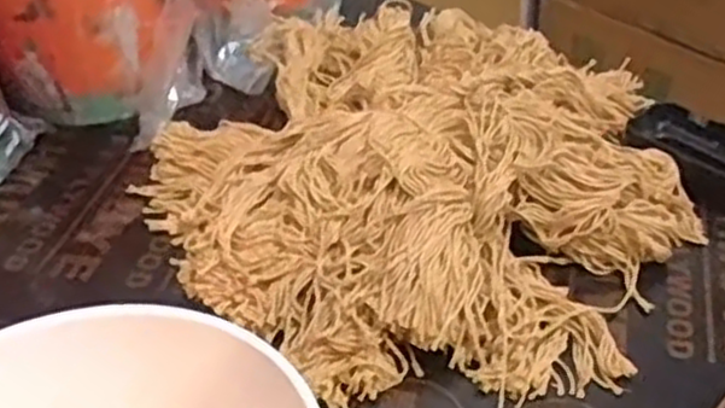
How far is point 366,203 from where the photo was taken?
20.28 inches

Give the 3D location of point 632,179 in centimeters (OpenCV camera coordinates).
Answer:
(17.2, -1.5, 52.5)

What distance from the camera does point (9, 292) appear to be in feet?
1.785

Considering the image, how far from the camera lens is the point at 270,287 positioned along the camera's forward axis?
19.60 inches

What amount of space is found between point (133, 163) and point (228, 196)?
10.4 cm

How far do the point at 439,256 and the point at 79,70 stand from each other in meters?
0.323

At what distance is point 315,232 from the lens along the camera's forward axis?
50.8cm

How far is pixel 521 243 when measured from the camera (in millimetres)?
526

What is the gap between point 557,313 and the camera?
47.0cm

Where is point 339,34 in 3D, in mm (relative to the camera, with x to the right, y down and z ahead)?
(-16, -137, 707)

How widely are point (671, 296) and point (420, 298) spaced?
15.7 centimetres

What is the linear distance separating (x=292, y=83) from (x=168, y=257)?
0.588 feet

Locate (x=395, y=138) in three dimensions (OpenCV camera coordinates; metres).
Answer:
(0.022, -0.041, 0.540)

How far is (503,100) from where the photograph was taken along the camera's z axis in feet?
1.848

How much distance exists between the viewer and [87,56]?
0.632m

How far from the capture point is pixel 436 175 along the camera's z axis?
513 mm
